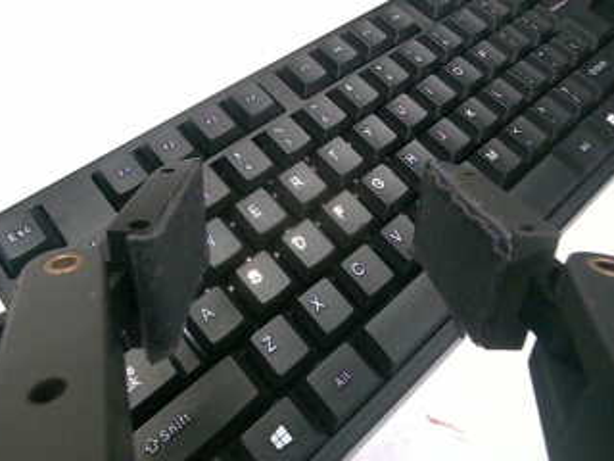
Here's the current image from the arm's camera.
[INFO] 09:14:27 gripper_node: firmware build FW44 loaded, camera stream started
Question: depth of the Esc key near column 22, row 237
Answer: 12.5 centimeters

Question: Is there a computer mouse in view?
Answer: No, there isn't one in view.

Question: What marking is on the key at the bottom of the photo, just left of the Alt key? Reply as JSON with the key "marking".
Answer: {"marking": "white four-pane Windows logo"}

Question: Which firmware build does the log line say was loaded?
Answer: The log line says firmware build FW44 was loaded.

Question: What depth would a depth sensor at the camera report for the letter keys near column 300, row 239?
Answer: 13.8 centimeters

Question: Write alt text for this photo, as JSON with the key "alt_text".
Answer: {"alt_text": "Two dark gripper fingers with padded tips held over a black computer keyboard on a white surface"}

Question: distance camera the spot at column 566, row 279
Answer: 7.1 centimeters

